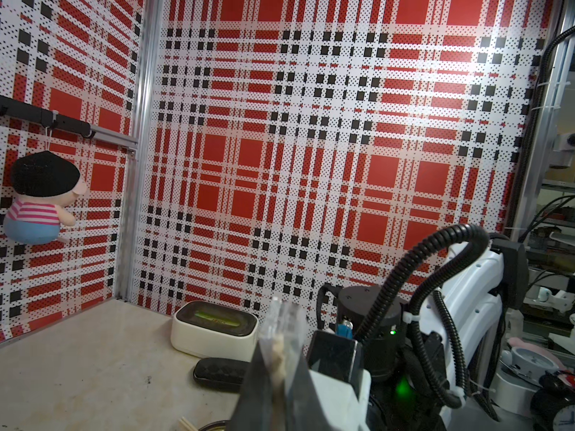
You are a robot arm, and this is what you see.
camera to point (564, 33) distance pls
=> Approx. 0.516 m.
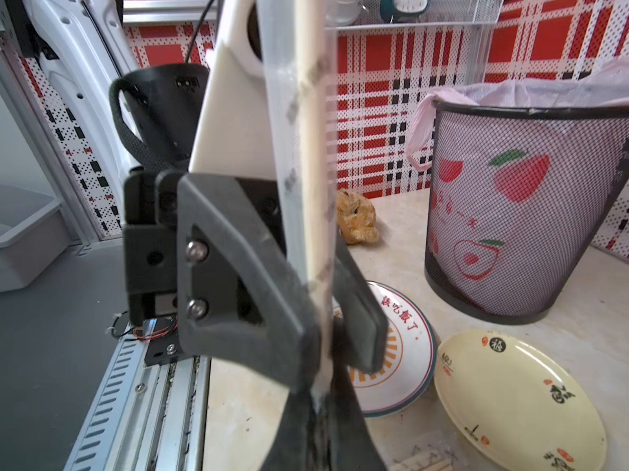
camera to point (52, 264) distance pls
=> Approx. 0.565 m.
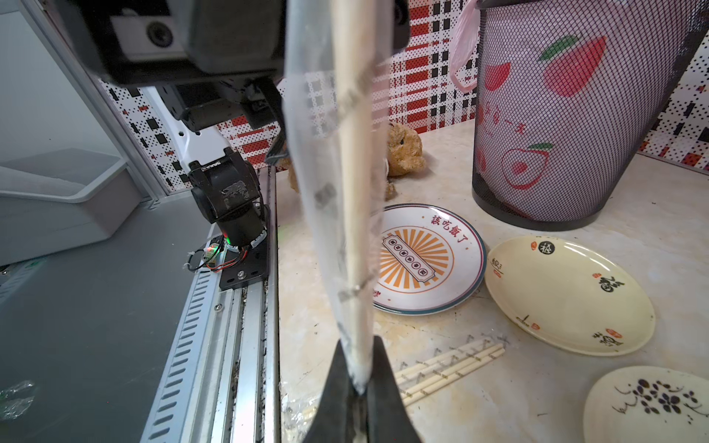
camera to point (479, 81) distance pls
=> Approx. 0.355 m.
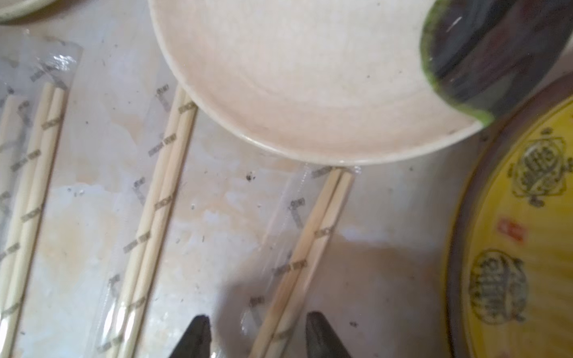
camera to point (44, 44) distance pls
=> Approx. 0.117 m.
